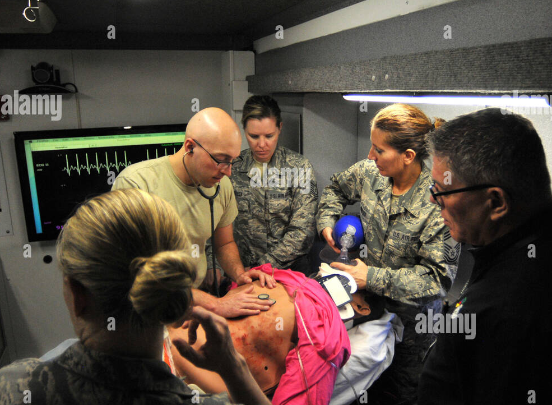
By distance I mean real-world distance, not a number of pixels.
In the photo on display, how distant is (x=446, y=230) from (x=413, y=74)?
803 millimetres

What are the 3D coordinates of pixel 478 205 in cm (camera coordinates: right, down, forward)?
(58, 1, 108)

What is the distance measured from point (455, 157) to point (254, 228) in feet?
5.18

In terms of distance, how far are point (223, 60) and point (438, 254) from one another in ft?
8.09

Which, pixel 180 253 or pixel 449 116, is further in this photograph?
pixel 449 116

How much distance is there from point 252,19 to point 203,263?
1578mm

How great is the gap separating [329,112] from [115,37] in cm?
181

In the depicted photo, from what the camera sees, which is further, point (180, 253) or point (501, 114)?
point (501, 114)

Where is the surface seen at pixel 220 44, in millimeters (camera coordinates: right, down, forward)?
(-485, -1382, 3316)

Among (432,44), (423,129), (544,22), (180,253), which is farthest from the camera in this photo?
(423,129)

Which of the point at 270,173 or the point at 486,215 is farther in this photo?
the point at 270,173

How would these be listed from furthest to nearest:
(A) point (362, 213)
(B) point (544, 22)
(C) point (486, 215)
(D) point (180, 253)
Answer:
(A) point (362, 213)
(C) point (486, 215)
(B) point (544, 22)
(D) point (180, 253)

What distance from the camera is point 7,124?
9.53 ft

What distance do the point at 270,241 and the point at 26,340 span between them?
7.55ft

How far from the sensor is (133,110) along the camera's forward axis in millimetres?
3197

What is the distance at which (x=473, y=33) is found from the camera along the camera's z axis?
1.11m

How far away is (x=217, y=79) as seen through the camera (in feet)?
11.1

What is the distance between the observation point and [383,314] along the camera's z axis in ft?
6.06

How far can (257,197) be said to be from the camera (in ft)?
8.12

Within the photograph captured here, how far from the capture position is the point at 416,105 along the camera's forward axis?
2.55m

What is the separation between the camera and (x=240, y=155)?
255cm

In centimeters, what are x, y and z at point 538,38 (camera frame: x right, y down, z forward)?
(60, -37, 86)

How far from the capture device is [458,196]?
111cm
